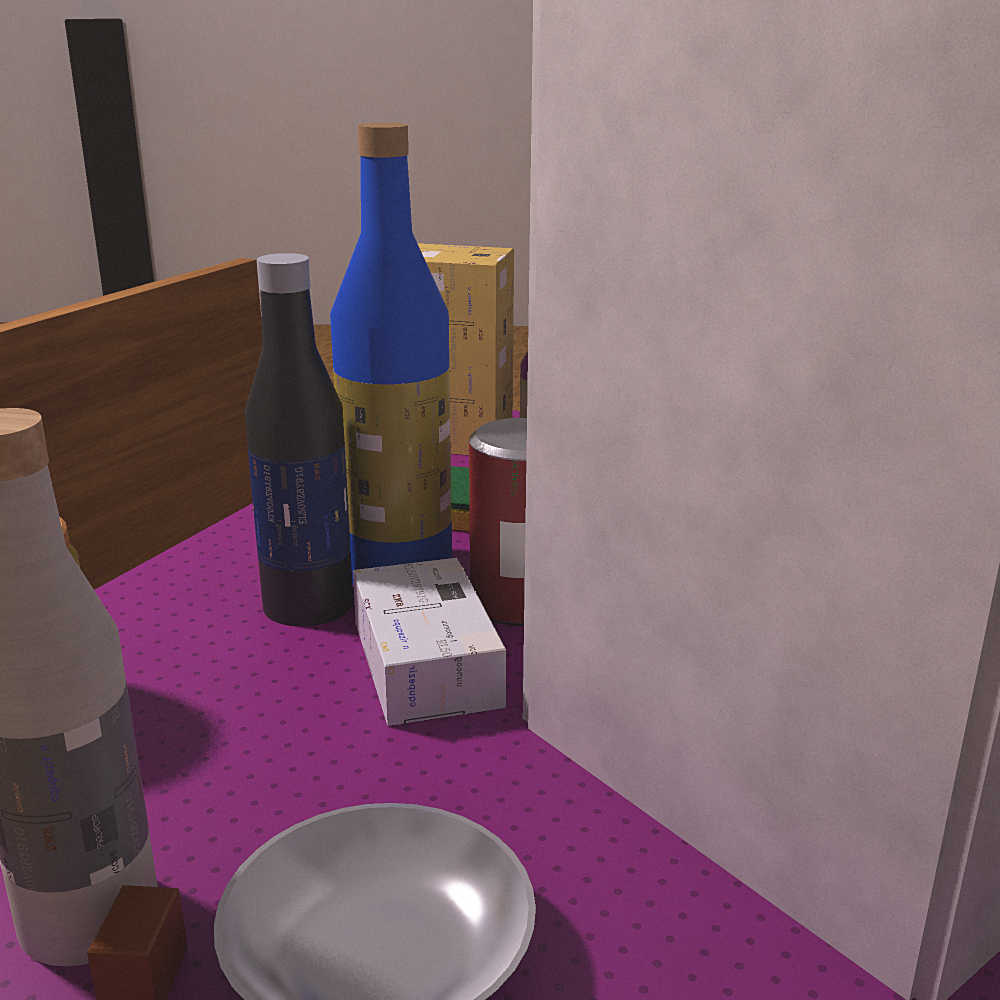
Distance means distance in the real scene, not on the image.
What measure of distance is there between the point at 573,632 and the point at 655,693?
0.058 metres

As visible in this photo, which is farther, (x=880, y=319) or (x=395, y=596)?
(x=395, y=596)

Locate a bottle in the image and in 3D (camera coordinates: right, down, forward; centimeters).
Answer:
(297,458), at (-12.2, -2.5, 68.2)

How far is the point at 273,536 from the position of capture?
70.6 centimetres

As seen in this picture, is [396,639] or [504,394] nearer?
[396,639]

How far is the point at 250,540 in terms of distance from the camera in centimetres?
84.4

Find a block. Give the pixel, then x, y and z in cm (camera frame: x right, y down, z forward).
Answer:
(139, 945), at (-14.0, 17.3, 43.8)

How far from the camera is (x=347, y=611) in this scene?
745mm

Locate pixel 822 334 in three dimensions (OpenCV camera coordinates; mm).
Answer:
(117, -60, 409)

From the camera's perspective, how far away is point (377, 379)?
0.705 meters

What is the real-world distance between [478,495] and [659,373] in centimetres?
24.4

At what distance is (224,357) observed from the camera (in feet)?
3.942

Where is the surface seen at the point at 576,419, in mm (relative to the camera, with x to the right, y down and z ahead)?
(36, -38, 528)

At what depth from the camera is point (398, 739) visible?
618 mm

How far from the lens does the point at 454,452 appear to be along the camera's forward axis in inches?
39.47

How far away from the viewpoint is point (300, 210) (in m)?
3.848

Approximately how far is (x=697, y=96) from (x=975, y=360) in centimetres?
14.6

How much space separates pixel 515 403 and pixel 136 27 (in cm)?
177.4

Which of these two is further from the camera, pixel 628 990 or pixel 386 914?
pixel 386 914
